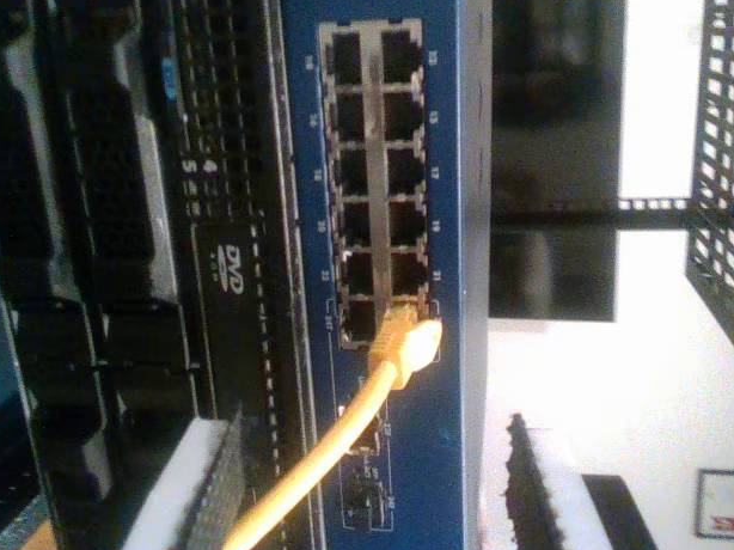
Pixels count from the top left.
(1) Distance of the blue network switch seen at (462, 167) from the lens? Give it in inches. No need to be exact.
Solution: 7 inches
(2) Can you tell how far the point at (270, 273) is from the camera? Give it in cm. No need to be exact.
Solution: 19 centimeters
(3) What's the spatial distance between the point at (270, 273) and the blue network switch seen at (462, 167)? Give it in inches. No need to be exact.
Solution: 2 inches
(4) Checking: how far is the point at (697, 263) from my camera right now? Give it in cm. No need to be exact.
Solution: 56 centimeters
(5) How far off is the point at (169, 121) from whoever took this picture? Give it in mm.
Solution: 182 millimeters
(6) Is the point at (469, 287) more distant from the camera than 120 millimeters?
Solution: yep
